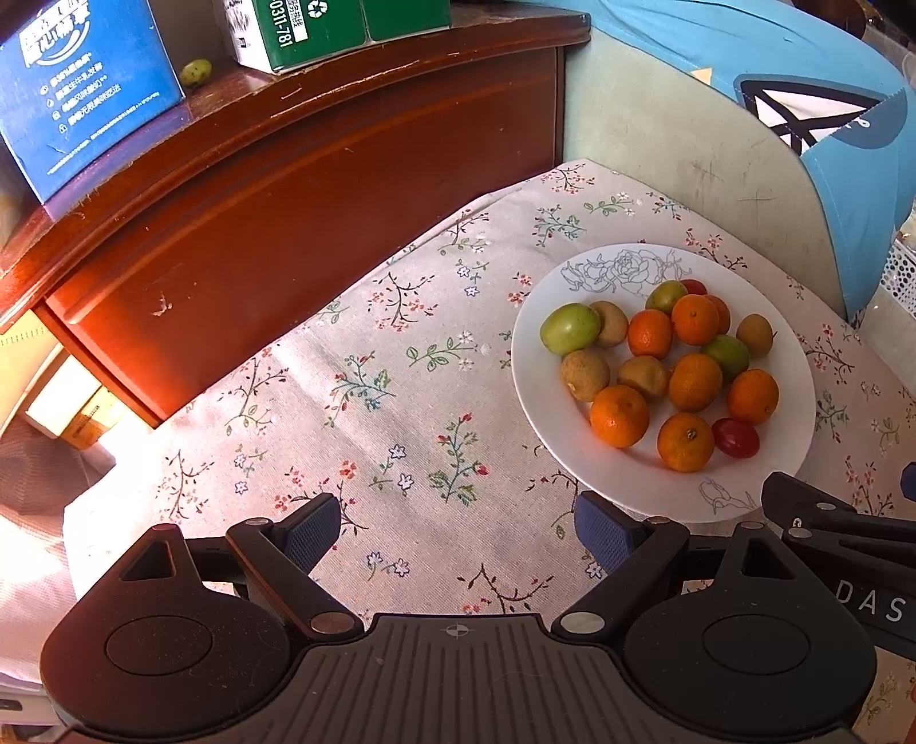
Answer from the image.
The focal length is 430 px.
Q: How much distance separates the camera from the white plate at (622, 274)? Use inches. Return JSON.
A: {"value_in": 10.9}
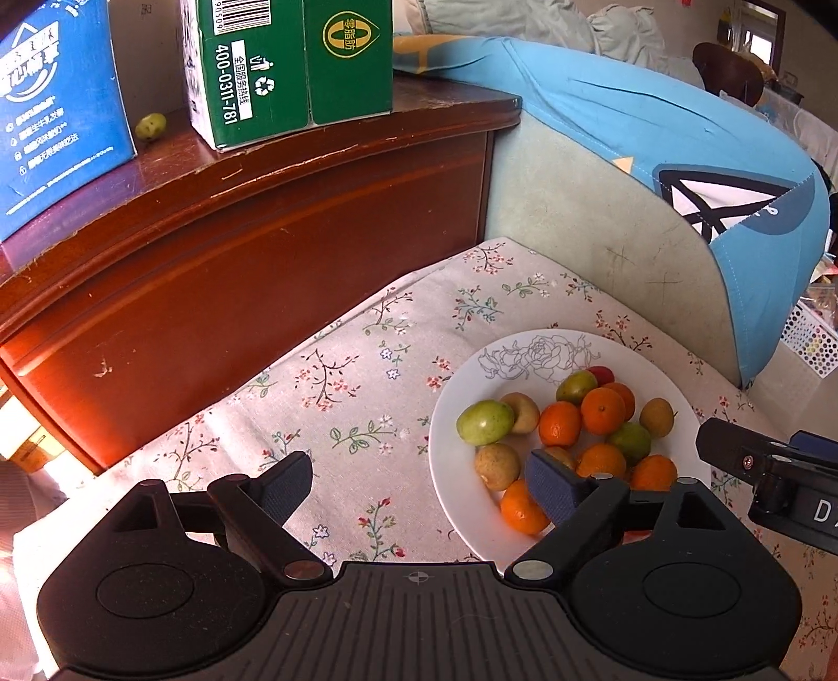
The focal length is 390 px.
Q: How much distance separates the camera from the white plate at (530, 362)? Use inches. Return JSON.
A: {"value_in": 11.3}
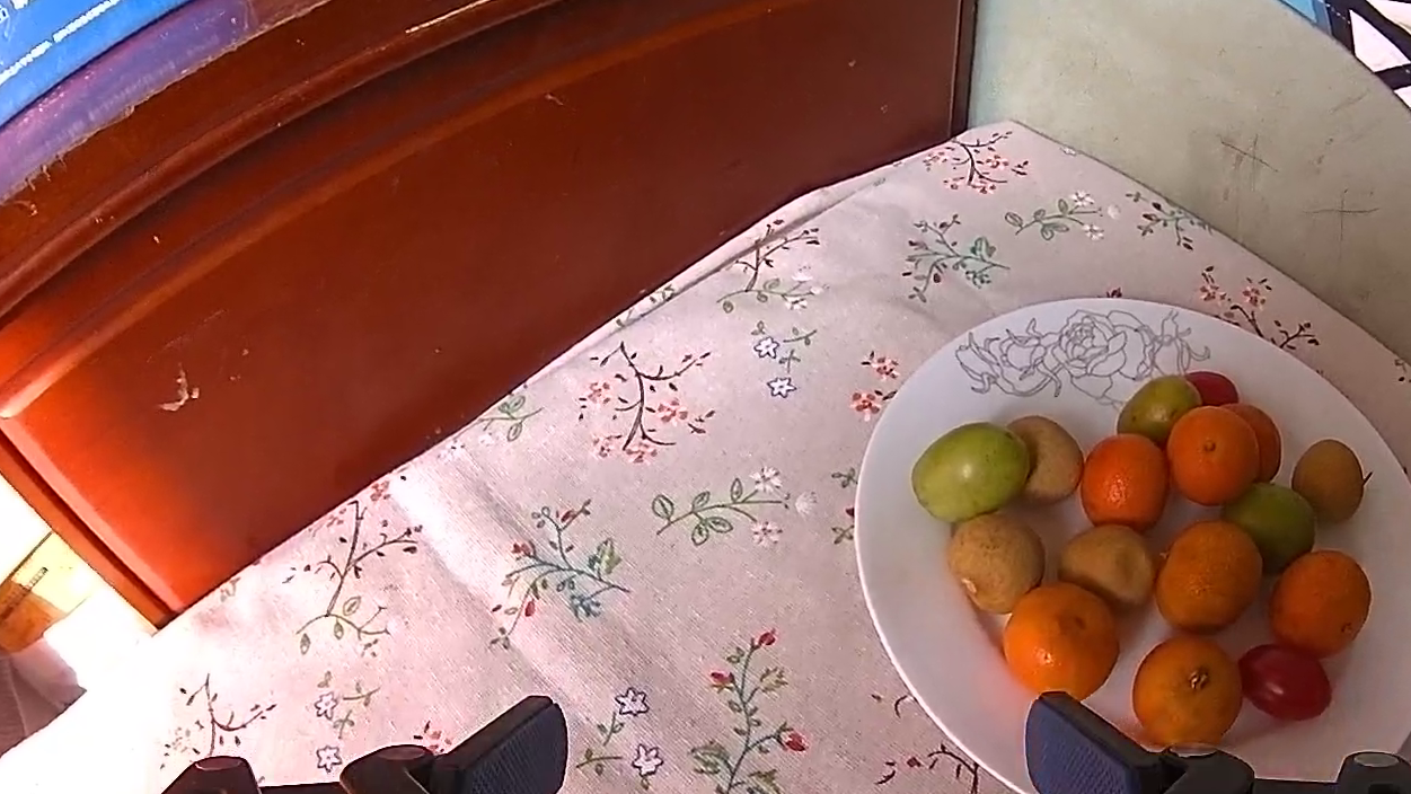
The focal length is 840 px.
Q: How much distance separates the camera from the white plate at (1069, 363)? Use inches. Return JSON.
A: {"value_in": 11.6}
